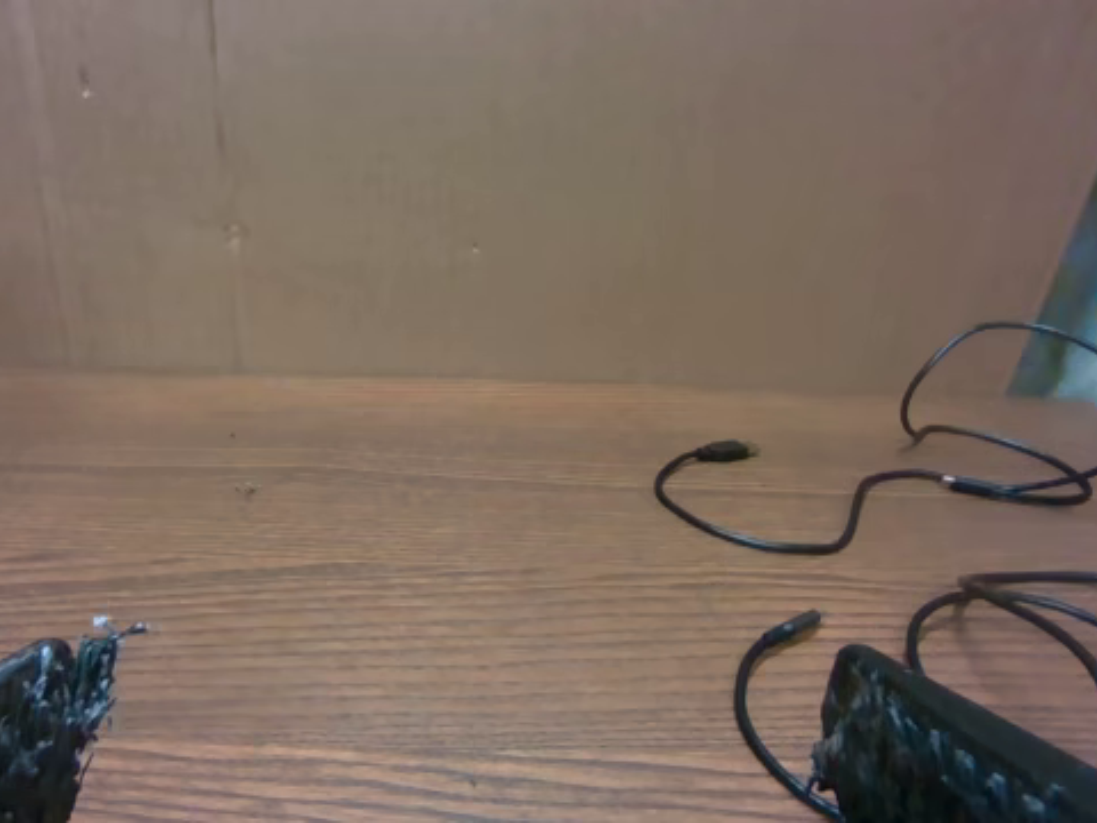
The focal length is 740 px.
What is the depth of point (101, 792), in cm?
27.7
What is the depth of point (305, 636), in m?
0.354
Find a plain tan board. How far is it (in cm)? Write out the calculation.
Pixel: (668, 190)
Edge pixels: (236, 195), (1084, 195)
Span in pixels = 1084 - 236 = 848 px
True span ≈ 65.2 cm
Distance from the camera = focal length × true span / span in pixels = 740 × 65.2 / 848 = 56.9 cm
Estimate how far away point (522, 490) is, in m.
0.476
